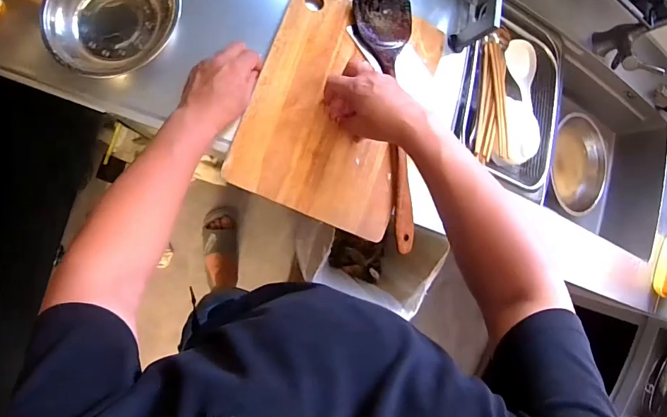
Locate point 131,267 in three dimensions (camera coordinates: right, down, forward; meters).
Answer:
(-0.180, 0.057, 0.362)

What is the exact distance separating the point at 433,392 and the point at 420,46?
1.687 ft

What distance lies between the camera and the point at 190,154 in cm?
46.7

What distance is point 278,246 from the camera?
1.313m

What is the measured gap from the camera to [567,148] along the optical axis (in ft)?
3.252

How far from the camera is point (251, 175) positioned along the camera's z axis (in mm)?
579

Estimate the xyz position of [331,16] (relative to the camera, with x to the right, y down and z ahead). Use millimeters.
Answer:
(8, -278, 598)

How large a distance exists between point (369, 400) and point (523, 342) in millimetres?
145

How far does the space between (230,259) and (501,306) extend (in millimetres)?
1052

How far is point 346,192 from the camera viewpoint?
2.008ft

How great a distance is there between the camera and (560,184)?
1000 mm

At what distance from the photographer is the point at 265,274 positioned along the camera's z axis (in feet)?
4.252

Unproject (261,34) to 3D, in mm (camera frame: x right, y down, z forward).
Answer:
(-104, -269, 632)

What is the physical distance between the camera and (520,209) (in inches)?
27.74

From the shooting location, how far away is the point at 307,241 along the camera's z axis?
2.453 feet

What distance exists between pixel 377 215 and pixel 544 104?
43.1 centimetres
